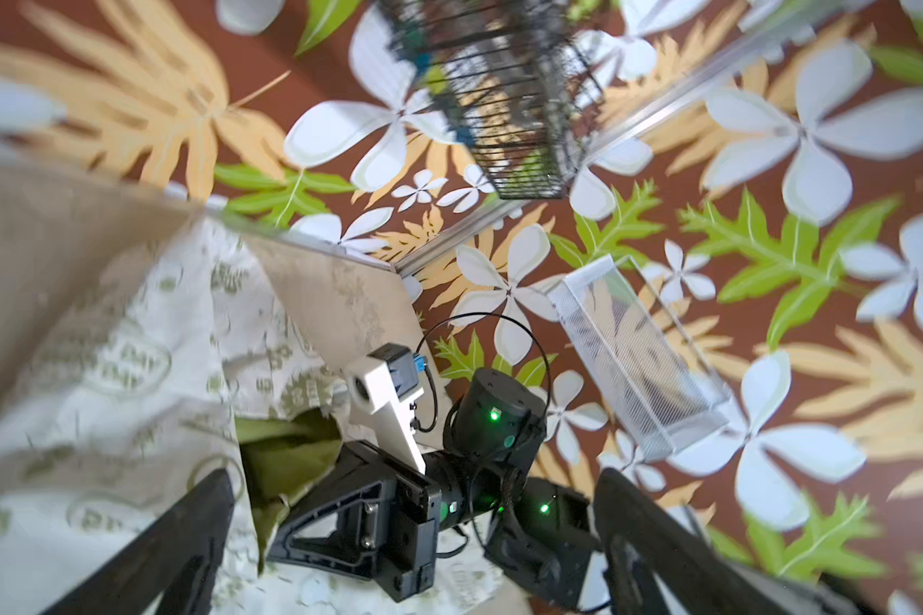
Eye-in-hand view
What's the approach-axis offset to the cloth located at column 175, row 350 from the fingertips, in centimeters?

14.3 centimeters

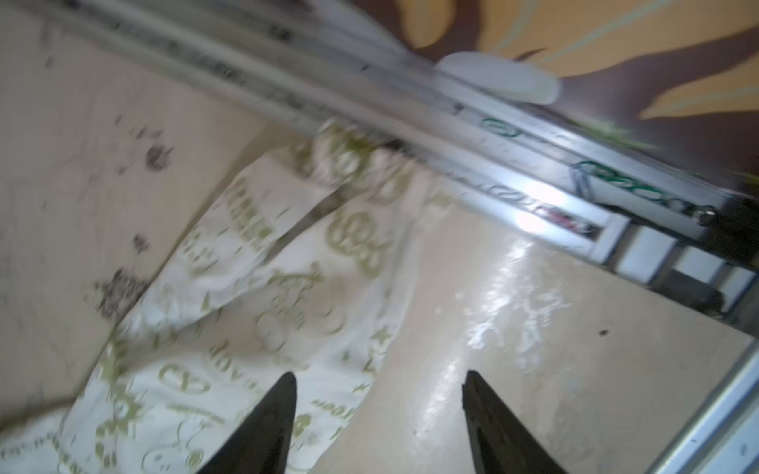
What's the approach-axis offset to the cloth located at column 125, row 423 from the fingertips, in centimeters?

5.8 centimeters

